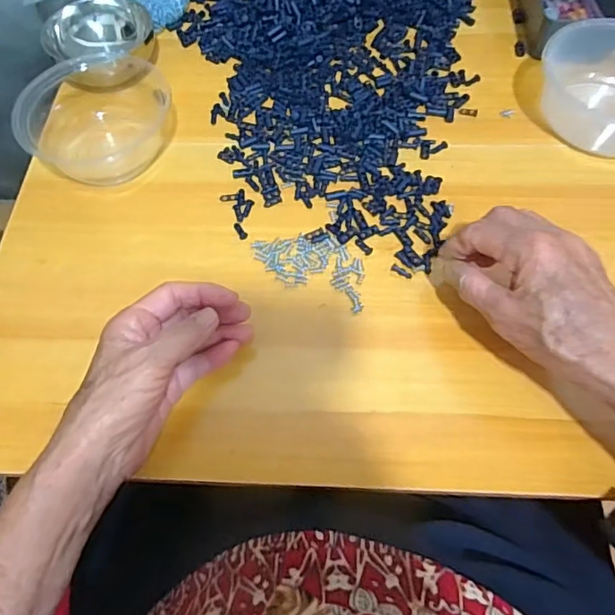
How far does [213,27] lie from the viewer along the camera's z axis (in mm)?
547

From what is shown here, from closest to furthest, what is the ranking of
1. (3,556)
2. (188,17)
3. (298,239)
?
(3,556)
(298,239)
(188,17)

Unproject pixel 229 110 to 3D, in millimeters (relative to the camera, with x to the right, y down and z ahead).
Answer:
(-80, -202, 497)

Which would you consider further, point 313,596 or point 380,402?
point 380,402

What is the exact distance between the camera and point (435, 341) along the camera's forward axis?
0.400 m

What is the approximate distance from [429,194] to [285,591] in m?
0.319

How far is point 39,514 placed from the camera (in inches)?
11.30

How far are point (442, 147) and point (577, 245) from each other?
19.4 centimetres

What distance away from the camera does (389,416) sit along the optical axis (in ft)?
1.239

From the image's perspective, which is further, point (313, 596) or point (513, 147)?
point (513, 147)

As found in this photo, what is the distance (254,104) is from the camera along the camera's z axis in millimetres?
499

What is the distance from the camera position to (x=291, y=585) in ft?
0.984

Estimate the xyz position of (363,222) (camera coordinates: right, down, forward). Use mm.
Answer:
(46, -77, 446)

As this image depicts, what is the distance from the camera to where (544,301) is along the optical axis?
1.050 feet

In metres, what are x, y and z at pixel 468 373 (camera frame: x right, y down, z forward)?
(0.113, 0.042, 0.393)

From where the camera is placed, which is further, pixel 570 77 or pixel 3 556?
pixel 570 77

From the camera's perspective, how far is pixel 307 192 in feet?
1.498

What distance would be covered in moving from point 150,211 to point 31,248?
4.08 inches

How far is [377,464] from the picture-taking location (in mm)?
367

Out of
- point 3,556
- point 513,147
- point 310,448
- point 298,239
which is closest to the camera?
point 3,556

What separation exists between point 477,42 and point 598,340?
39.2 centimetres

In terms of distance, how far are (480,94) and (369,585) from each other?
1.449ft

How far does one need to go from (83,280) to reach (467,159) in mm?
356
